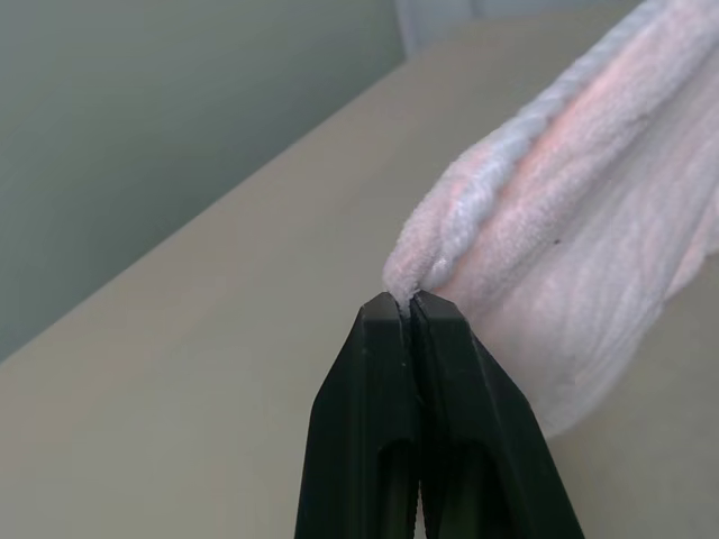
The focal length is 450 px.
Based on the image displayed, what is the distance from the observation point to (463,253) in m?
0.093

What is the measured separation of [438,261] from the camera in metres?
0.089

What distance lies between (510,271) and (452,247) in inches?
0.76

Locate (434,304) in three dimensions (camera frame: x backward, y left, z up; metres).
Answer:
(-0.086, -0.014, -0.006)

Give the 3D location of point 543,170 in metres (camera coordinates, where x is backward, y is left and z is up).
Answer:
(-0.099, -0.041, 0.023)

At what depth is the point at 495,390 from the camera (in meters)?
0.066

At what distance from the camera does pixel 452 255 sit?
0.298ft

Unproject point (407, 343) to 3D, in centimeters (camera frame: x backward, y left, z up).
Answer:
(-8.1, -0.9, -1.3)

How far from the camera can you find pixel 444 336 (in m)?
0.074

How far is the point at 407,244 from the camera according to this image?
9.0 centimetres

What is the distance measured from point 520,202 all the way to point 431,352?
45 millimetres

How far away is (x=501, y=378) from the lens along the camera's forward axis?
0.226 ft

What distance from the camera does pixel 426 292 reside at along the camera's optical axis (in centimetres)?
8.7

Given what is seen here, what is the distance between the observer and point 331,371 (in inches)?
2.83

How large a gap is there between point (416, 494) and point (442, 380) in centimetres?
1.7

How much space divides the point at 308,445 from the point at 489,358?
1.23 inches

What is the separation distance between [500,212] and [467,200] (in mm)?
10
